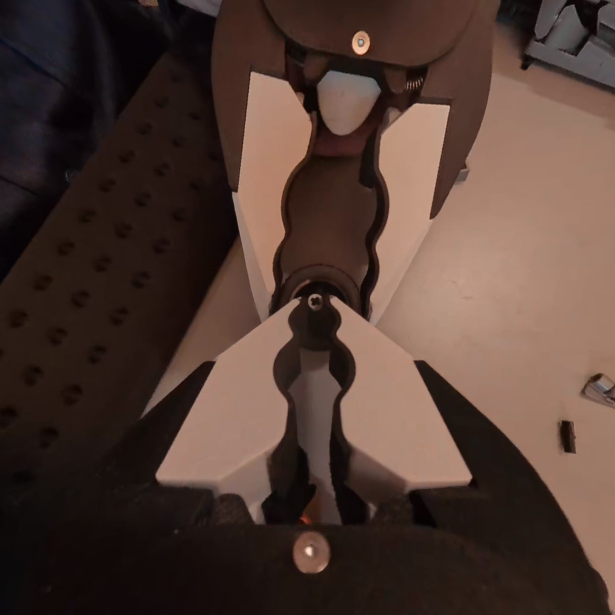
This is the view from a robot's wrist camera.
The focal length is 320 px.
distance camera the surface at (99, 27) 22.5 centimetres
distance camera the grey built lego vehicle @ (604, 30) 20.7 centimetres
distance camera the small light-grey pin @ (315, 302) 14.0 centimetres
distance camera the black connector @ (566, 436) 15.6 centimetres
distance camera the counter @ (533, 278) 18.8 centimetres
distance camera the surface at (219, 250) 19.1 centimetres
